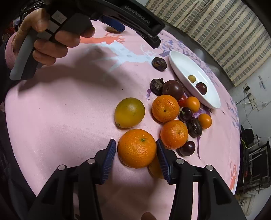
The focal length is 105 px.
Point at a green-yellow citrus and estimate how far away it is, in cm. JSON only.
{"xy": [129, 112], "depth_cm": 12.0}
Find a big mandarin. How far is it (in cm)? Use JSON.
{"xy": [137, 148], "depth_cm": 9.9}
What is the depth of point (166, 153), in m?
0.09
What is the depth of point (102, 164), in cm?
7.2
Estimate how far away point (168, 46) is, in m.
0.41
